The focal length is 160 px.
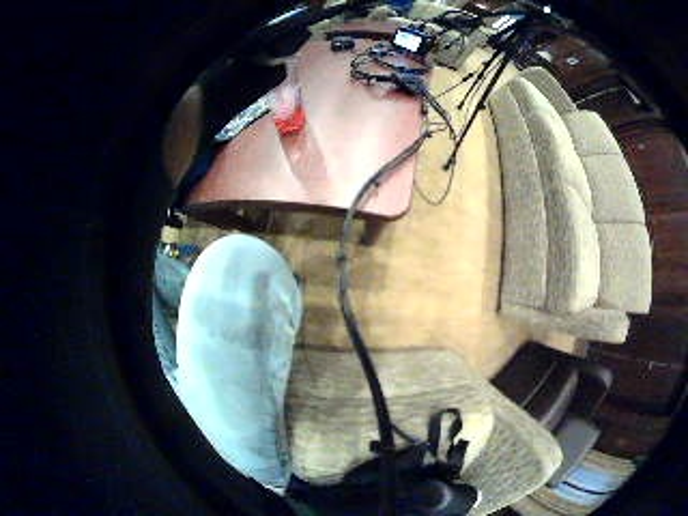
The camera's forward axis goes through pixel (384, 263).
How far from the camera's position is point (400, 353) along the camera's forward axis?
676mm

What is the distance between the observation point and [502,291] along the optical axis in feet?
2.517

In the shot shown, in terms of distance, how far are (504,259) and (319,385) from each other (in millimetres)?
1036

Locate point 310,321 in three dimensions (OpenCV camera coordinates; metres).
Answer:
(-0.316, 0.246, 0.634)

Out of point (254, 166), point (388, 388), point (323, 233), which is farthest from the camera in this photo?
point (323, 233)

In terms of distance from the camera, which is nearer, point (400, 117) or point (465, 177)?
point (400, 117)

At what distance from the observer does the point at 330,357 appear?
572 millimetres

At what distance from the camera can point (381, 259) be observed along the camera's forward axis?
726 mm

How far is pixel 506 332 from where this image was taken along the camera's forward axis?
77.8 cm

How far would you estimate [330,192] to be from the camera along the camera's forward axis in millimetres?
227

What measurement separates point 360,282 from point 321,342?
31.8 cm

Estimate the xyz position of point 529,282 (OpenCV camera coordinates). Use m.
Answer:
(0.694, 0.091, 0.603)

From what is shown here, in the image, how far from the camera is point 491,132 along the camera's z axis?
844 mm

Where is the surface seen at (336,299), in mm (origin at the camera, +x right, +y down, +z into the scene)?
(-199, 150, 649)

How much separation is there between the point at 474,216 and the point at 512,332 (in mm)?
747

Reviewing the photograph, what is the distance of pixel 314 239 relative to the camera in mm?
656

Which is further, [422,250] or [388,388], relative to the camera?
[422,250]

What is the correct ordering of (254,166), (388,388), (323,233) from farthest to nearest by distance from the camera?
(323,233) > (388,388) > (254,166)

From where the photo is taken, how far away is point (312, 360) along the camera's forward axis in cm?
53.2

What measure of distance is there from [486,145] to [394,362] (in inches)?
55.70

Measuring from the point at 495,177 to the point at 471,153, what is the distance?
21.2 cm

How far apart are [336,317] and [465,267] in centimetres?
65.3

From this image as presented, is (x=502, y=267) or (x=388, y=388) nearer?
(x=388, y=388)
